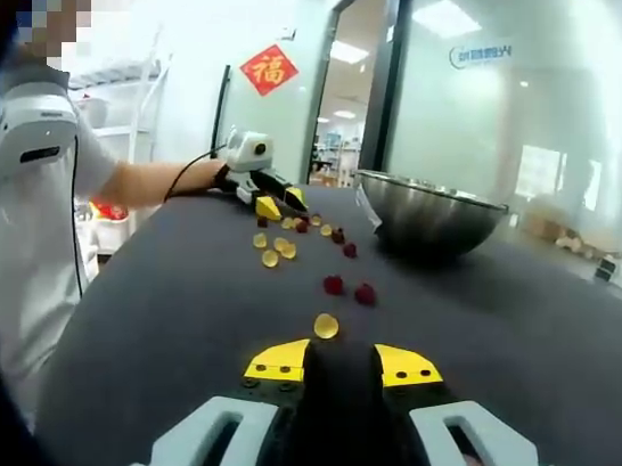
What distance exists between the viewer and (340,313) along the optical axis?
159 mm

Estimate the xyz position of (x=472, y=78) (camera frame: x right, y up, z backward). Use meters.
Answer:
(0.470, 0.477, -0.493)

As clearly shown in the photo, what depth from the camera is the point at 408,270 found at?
0.780 ft

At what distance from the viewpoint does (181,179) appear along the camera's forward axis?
42.6cm

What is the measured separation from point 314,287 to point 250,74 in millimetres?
1901

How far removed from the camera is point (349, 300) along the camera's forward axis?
0.18 meters

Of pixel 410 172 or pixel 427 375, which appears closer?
pixel 427 375

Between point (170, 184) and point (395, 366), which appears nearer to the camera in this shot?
point (395, 366)

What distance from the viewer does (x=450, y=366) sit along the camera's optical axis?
10.7cm

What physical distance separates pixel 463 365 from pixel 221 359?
0.14 meters

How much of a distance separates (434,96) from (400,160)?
295mm

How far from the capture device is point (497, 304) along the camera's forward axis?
0.572 ft

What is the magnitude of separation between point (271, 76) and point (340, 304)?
1894mm

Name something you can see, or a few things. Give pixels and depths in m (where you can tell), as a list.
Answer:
- white shirt (29, 179)
- bowl (427, 213): 0.211 m

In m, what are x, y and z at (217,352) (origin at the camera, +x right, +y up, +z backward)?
(-0.052, -0.063, -0.110)

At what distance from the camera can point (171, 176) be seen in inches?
16.29

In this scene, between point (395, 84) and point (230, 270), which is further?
point (395, 84)

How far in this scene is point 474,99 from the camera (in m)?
0.51
